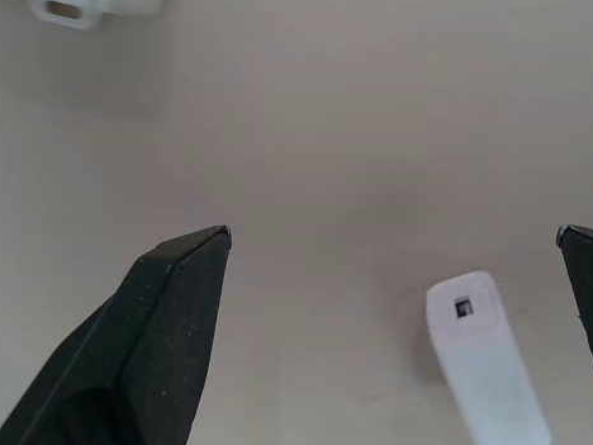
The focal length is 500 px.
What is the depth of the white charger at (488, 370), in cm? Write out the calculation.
Actual span ≈ 2.3 cm
Opposite edges: (449, 385), (521, 359)
Span in the image = sqrt((521 - 449)^2 + (385 - 359)^2) = 77 px
Depth = focal length * actual span / span in the image = 500 * 2.3 / 77 = 14.9 cm
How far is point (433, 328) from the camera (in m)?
0.155
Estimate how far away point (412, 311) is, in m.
0.172
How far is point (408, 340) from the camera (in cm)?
17.7
